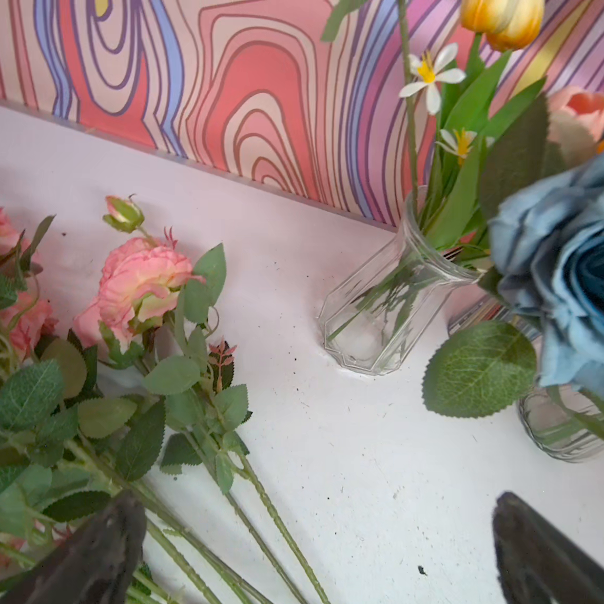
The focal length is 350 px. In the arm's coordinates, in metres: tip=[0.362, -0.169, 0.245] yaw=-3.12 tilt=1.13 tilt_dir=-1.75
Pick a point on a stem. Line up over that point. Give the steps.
Stem: pixel (254, 479)
Where the gripper would land: (196, 555)
Gap right in the image ≈ 0.038 m
Gap up in the image ≈ 0.051 m
Image right, in the arm's axes = (cos(yaw), sin(yaw)) = (cos(-3.12), sin(-3.12)) = (-1.000, -0.022)
Image up, in the arm's axes = (-sin(yaw), cos(yaw)) = (0.022, -1.000)
Move = gap right × image right + gap up × image up = 0.038 × (-1.000, -0.022) + 0.051 × (0.022, -1.000) = (-0.037, -0.052) m
Goal = tip + move = (0.362, -0.169) + (-0.037, -0.052) = (0.325, -0.221) m
Distance to move = √((-0.037)² + (-0.052)²) = 0.064 m
Already lined up (within 0.02 m)? 0.064 ≥ 0.02, so no
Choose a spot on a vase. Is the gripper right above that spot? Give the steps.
Vase: pixel (381, 308)
Where the gripper would land: (196, 555)
Gap right in the image ≈ 0.126 m
Gap up in the image ≈ 0.181 m
Image right, in the arm's axes = (cos(yaw), sin(yaw)) = (cos(-3.12), sin(-3.12)) = (-1.000, -0.022)
Image up, in the arm's axes = (-sin(yaw), cos(yaw)) = (0.022, -1.000)
Move = gap right × image right + gap up × image up = 0.126 × (-1.000, -0.022) + 0.181 × (0.022, -1.000) = (-0.122, -0.184) m
Goal = tip + move = (0.362, -0.169) + (-0.122, -0.184) = (0.240, -0.353) m
Distance to move = √((-0.122)² + (-0.184)²) = 0.221 m
Lined up (within 0.02 m)? 0.221 ≥ 0.02, so no
